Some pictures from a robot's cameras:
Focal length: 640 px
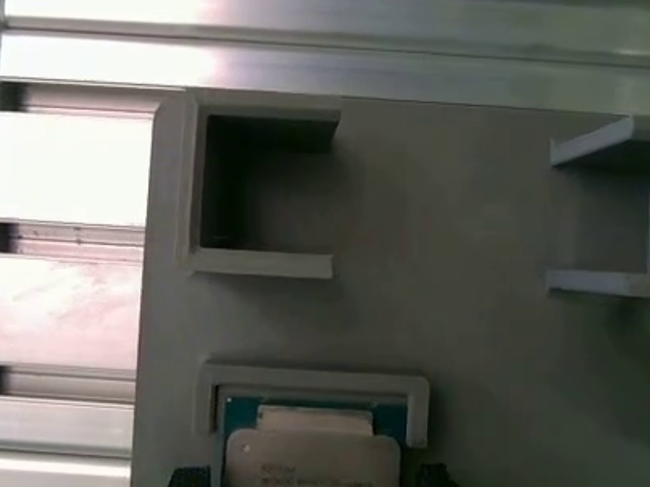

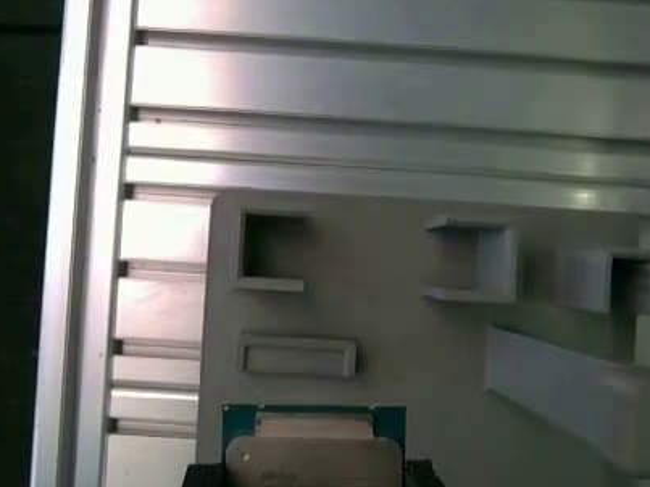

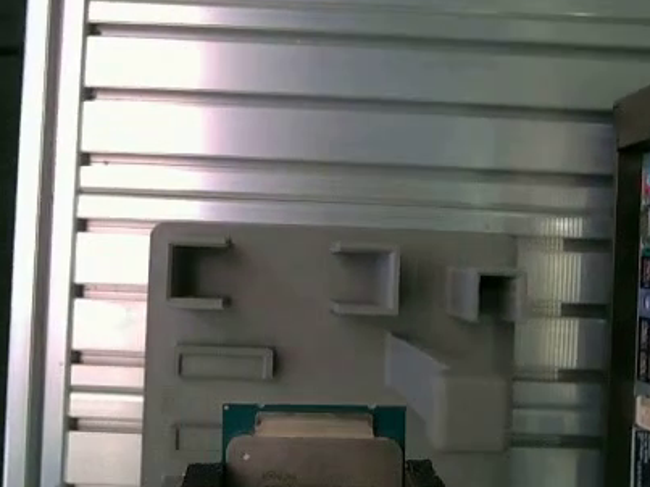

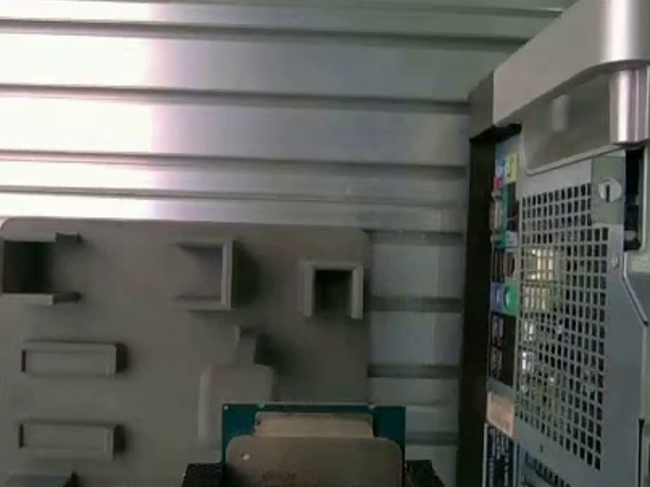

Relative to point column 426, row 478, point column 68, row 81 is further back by 226 mm.
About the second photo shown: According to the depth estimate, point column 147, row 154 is 324 mm from the camera.
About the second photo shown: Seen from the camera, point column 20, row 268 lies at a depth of 1126 mm.
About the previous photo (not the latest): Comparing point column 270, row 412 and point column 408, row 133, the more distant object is point column 408, row 133.
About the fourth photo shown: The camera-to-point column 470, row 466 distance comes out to 374 mm.
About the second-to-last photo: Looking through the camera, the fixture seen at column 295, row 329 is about 379 mm away.
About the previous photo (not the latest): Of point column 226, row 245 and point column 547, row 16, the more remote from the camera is point column 547, row 16.
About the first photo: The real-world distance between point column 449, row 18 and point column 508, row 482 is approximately 128 mm.
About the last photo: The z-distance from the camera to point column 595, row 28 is 234 mm.
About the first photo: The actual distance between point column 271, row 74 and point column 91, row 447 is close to 115 mm.
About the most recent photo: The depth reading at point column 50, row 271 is 363 mm.
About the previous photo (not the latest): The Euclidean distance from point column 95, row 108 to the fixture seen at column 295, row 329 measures 180 mm.
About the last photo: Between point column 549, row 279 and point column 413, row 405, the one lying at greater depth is point column 413, row 405.
